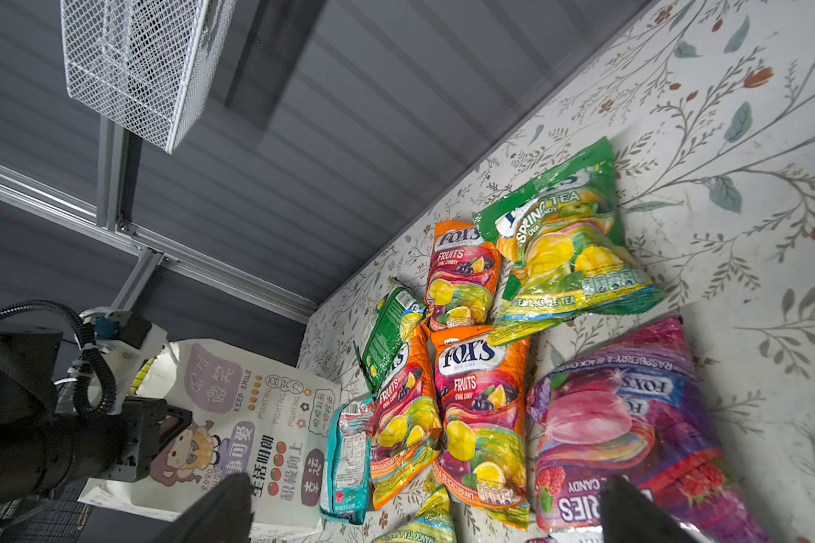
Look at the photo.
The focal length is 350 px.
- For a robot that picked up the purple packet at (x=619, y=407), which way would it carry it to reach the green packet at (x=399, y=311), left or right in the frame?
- Left
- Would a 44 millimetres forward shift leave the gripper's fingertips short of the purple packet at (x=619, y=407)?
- Yep
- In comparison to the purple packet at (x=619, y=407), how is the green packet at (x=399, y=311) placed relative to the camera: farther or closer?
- Farther
